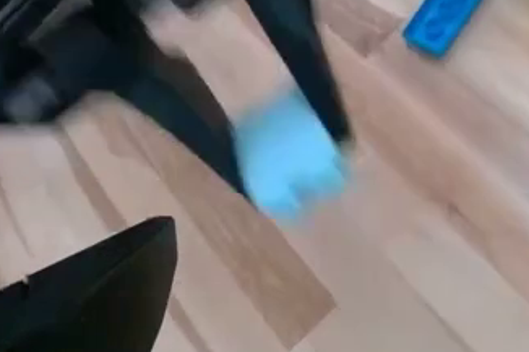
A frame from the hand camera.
The real width of the small pale blue block at column 288, row 153 is roughly 3.2 cm.
Relative to the camera, the small pale blue block at column 288, row 153 sits at a depth of 17.4 cm.
